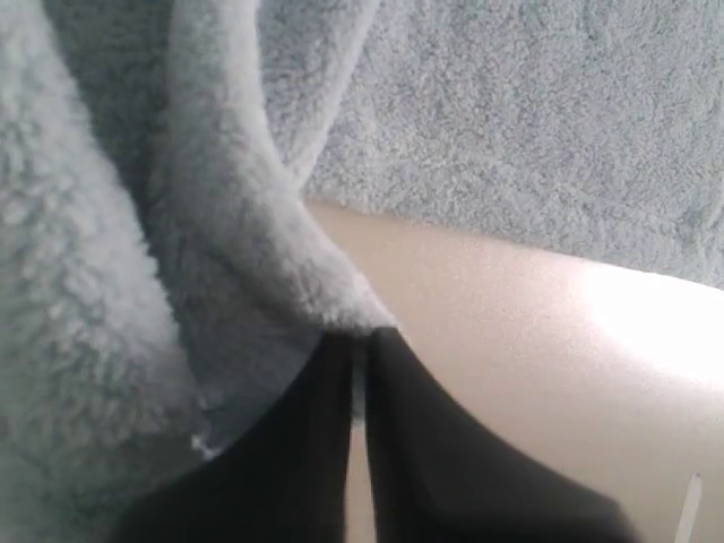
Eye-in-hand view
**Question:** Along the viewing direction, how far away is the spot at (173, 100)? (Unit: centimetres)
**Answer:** 10.2

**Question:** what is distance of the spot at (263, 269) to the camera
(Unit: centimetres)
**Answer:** 11.0

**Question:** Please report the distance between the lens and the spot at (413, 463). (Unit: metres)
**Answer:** 0.066

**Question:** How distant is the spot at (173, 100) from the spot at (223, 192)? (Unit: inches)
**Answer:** 0.7

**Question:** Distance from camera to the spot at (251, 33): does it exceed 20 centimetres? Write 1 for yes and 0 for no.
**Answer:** 0

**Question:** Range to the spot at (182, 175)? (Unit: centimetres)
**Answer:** 10.5

